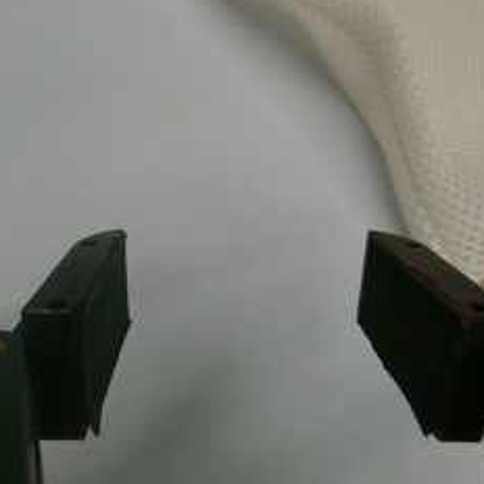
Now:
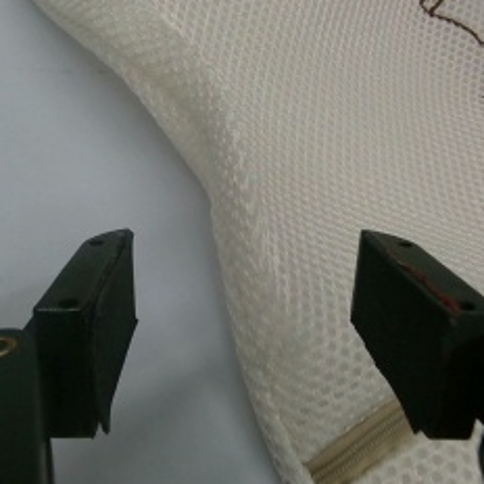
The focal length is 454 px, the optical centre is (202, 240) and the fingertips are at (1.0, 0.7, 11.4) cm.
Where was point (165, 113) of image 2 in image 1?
[334, 42]
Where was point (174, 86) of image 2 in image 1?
[345, 15]
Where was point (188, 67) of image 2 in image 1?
out of view
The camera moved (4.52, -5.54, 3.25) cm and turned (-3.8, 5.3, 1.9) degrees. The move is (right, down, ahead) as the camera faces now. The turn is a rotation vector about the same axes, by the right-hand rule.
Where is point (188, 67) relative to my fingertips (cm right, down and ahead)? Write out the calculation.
Same point in image 1: out of view, so can't triangulate
Depth ≈ 15.1 cm
Right of the camera = (x - centre x) × depth / focal length = (188 - 202) × 15.1 / 454 = -0.5 cm
Down from the camera = (y - centre y) × depth / focal length = (67 - 240) × 15.1 / 454 = -5.8 cm
From the fingertips = (right, down, depth) - fingertips = (-0.5, -5.8, 15.1) - (1.0, 0.7, 11.4) = (-1.5, -6.5, 3.7) cm
Between the fingers? no
